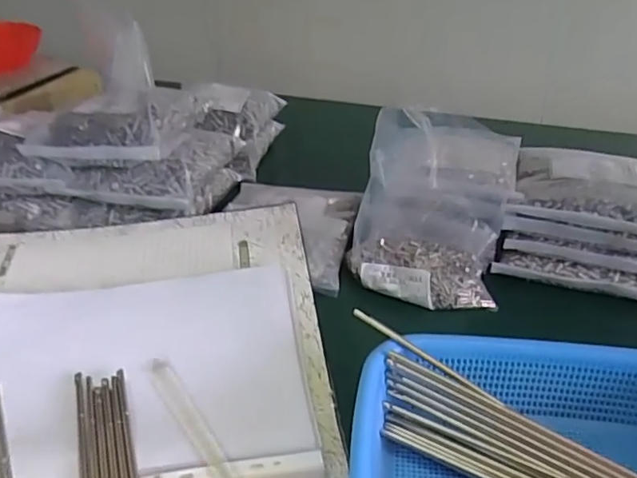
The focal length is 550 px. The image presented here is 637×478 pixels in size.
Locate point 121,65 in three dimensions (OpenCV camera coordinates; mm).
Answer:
(-286, -253, 819)

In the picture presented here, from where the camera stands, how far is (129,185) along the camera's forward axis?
689 millimetres

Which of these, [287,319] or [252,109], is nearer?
[287,319]

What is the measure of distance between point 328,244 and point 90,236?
0.873 ft

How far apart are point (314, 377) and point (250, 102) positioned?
503 millimetres

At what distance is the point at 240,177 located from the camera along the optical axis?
80.9 cm

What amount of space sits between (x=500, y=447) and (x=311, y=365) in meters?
0.176

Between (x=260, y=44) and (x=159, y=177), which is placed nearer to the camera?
(x=159, y=177)

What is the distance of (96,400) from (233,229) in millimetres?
249

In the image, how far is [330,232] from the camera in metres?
0.633

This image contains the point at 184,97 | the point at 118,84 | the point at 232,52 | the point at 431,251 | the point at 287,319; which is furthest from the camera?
the point at 232,52

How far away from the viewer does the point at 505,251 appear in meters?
0.626

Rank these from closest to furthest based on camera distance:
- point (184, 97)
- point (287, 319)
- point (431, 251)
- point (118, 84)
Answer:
point (287, 319) → point (431, 251) → point (184, 97) → point (118, 84)

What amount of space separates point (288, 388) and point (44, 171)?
45.8 centimetres

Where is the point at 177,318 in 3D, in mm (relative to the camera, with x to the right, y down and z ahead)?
(-132, 75, 529)

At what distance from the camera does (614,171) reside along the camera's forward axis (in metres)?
0.603

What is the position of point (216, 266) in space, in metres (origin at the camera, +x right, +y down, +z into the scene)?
(-0.108, 0.029, 0.595)

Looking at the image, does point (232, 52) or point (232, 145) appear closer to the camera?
point (232, 145)

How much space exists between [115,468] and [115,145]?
1.358 feet

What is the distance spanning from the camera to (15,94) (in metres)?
0.883

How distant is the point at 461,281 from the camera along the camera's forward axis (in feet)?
1.919

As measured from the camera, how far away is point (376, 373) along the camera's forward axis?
41.6 cm

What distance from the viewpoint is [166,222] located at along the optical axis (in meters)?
0.646
